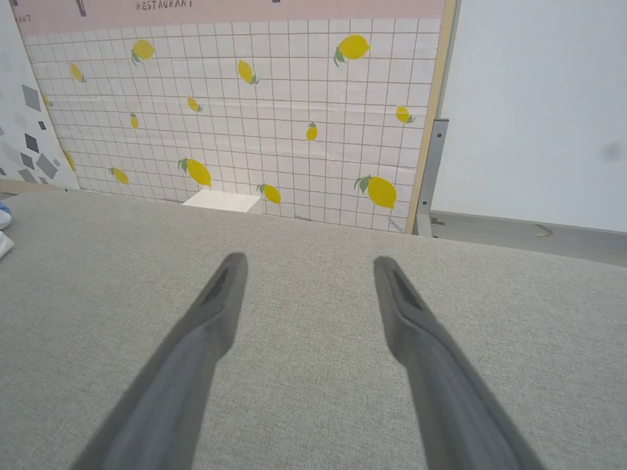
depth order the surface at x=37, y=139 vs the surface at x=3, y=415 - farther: surface at x=37, y=139
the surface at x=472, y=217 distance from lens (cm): 109.5
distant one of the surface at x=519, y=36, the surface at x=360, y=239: surface at x=519, y=36
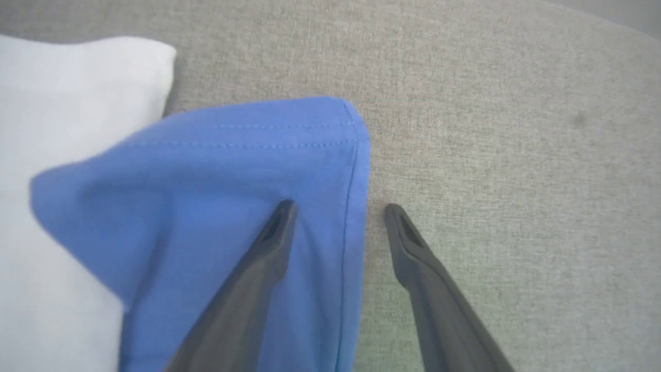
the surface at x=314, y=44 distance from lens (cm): 11.1
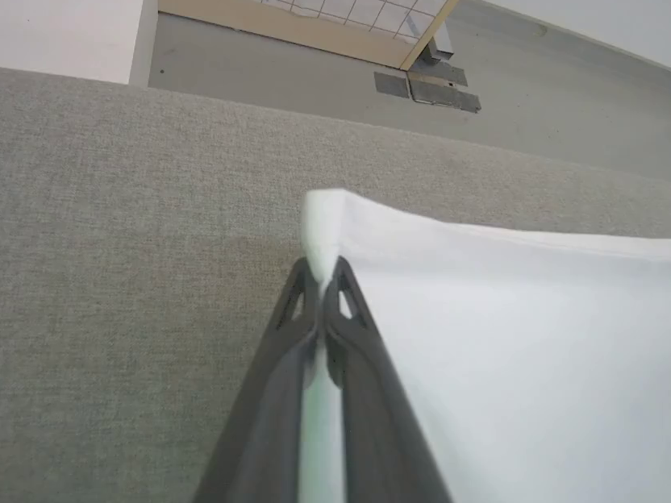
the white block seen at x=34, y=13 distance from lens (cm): 40.8
